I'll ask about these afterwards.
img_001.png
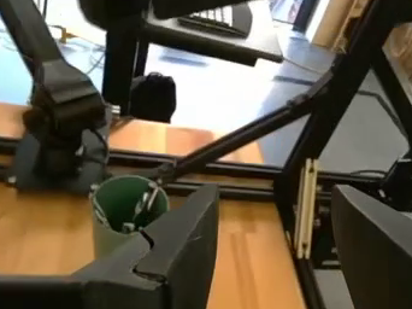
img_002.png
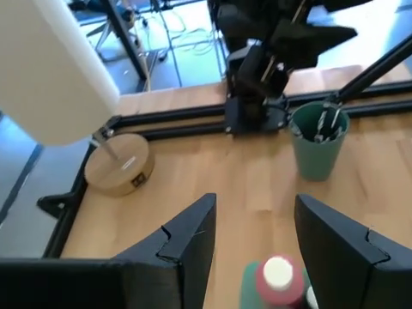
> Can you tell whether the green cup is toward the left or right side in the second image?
Right.
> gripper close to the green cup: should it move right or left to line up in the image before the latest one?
Left.
